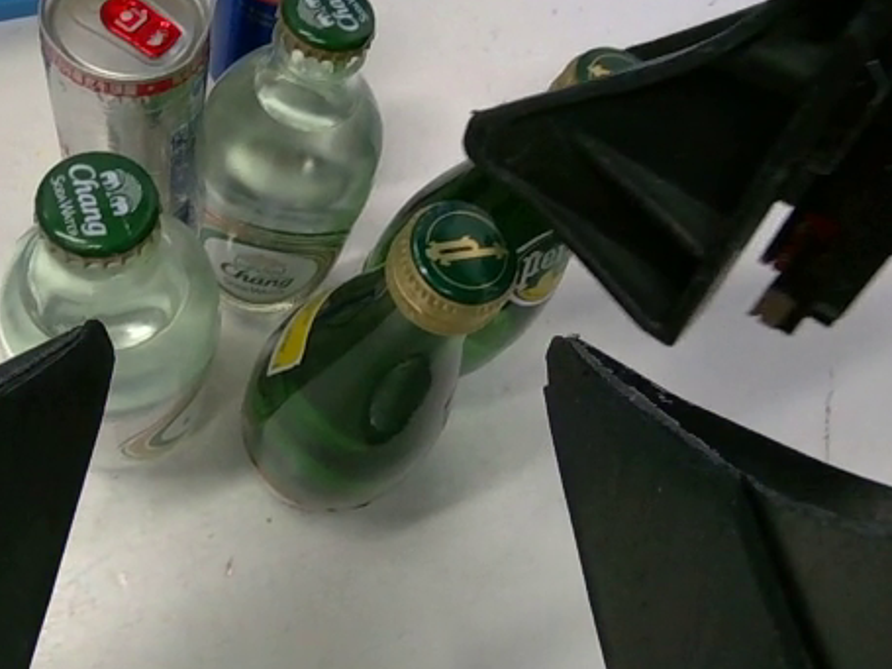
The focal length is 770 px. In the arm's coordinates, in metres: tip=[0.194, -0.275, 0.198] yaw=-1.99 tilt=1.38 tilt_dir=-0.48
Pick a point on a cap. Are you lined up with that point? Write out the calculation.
Cap: at (95, 199)
Going straight down, the gripper lands at: (215, 513)
Gap right in the picture ≈ -0.049 m
Gap up in the picture ≈ 0.037 m
Picture right, in the arm's axes = (cos(yaw), sin(yaw)) = (cos(-1.99), sin(-1.99)) = (-0.407, -0.913)
Picture up, in the arm's axes = (-sin(yaw), cos(yaw)) = (0.913, -0.407)
Move = gap right × picture right + gap up × picture up = -0.049 × (-0.407, -0.913) + 0.037 × (0.913, -0.407) = (0.054, 0.030) m
New position = tip + move = (0.194, -0.275) + (0.054, 0.030) = (0.248, -0.245) m
Length of the move = √(0.054² + 0.030²) = 0.062 m
Lined up (within 0.02 m)? 0.062 ≥ 0.02, so no
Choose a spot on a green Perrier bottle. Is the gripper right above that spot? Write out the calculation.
Green Perrier bottle: at (434, 291)
Going straight down, the gripper lands at: (215, 513)
Gap right in the picture ≈ 0.025 m
Gap up in the picture ≈ 0.019 m
Picture right, in the arm's axes = (cos(yaw), sin(yaw)) = (cos(-1.99), sin(-1.99)) = (-0.407, -0.913)
Picture up, in the arm's axes = (-sin(yaw), cos(yaw)) = (0.913, -0.407)
Move = gap right × picture right + gap up × picture up = 0.025 × (-0.407, -0.913) + 0.019 × (0.913, -0.407) = (0.007, -0.031) m
New position = tip + move = (0.194, -0.275) + (0.007, -0.031) = (0.201, -0.306) m
Length of the move = √(0.007² + (-0.031)²) = 0.032 m
Lined up (within 0.02 m)? 0.032 ≥ 0.02, so no
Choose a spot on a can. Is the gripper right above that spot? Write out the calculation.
Can: at (126, 36)
Going straight down, the gripper lands at: (215, 513)
Gap right in the picture ≈ -0.054 m
Gap up in the picture ≈ 0.116 m
Picture right, in the arm's axes = (cos(yaw), sin(yaw)) = (cos(-1.99), sin(-1.99)) = (-0.407, -0.913)
Picture up, in the arm's axes = (-sin(yaw), cos(yaw)) = (0.913, -0.407)
Move = gap right × picture right + gap up × picture up = -0.054 × (-0.407, -0.913) + 0.116 × (0.913, -0.407) = (0.128, 0.002) m
New position = tip + move = (0.194, -0.275) + (0.128, 0.002) = (0.322, -0.273) m
Length of the move = √(0.128² + 0.002²) = 0.128 m
Lined up (within 0.02 m)? 0.128 ≥ 0.02, so no
